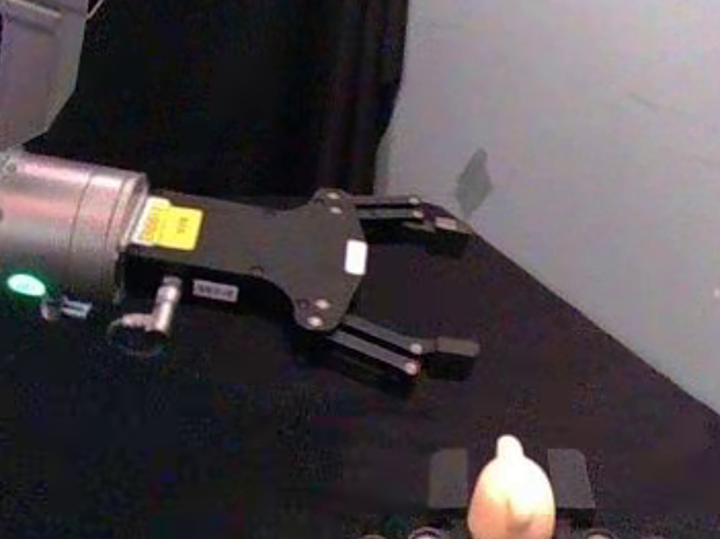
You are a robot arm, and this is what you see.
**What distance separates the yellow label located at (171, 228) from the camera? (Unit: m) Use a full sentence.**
The depth of the yellow label located at (171, 228) is 0.350 m.

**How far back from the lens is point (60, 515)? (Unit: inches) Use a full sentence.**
In this image, the depth of point (60, 515) is roughly 15.4 in.

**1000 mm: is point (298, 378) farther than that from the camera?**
nope

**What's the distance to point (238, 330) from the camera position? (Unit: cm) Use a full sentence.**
The z-distance from the camera to point (238, 330) is 57.3 cm.

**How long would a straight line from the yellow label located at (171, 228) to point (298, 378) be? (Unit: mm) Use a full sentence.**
The segment joining the yellow label located at (171, 228) and point (298, 378) has a length of 198 mm.

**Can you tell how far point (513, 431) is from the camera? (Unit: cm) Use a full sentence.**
Point (513, 431) has a depth from the camera of 48.6 cm.

